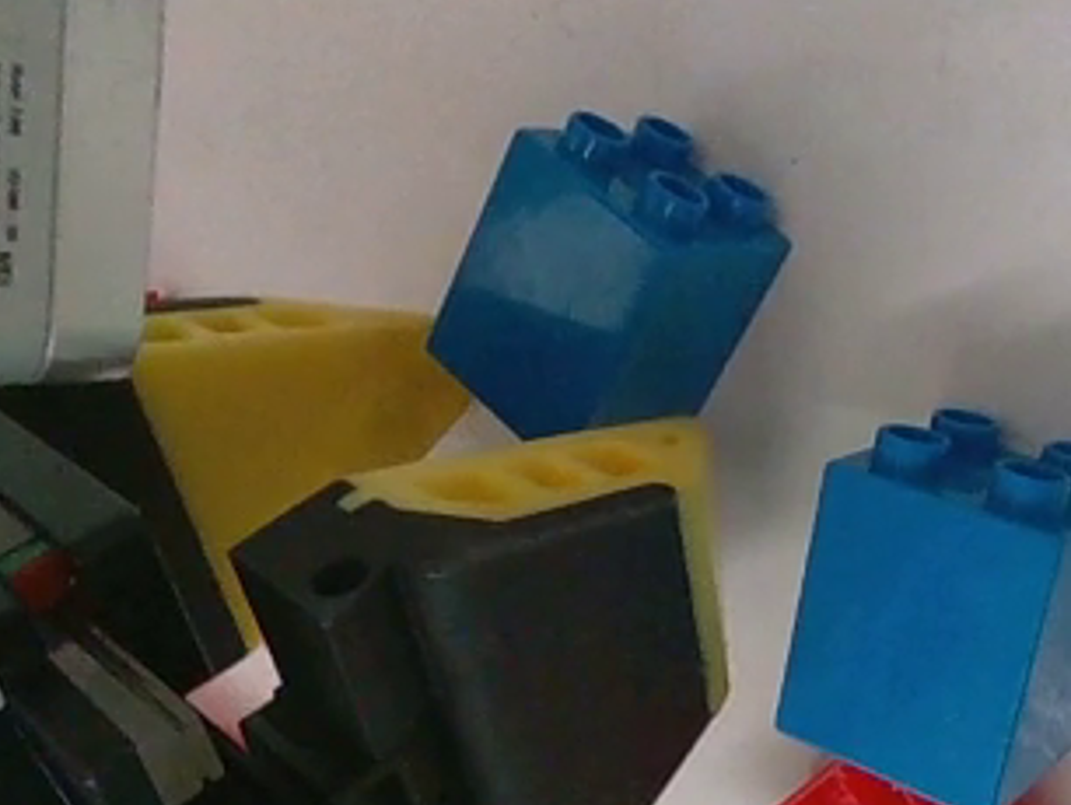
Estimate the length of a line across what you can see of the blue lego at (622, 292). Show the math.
Actual size ≈ 4.2 cm
Opposite edges: (481, 215), (730, 352)
Apparent size = √((730 − 481)² + (352 − 215)²) = 284 px
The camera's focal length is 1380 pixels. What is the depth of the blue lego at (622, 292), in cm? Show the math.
Depth = focal length × actual size / apparent size = 1380 × 4.2 / 284 = 20.4 cm
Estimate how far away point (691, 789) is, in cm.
23.8
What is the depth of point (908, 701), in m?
0.172
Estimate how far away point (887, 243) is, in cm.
19.5
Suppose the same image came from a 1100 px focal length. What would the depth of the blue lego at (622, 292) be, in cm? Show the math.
Depth = focal length × actual size / apparent size = 1100 × 4.2 / 284 = 16.3 cm
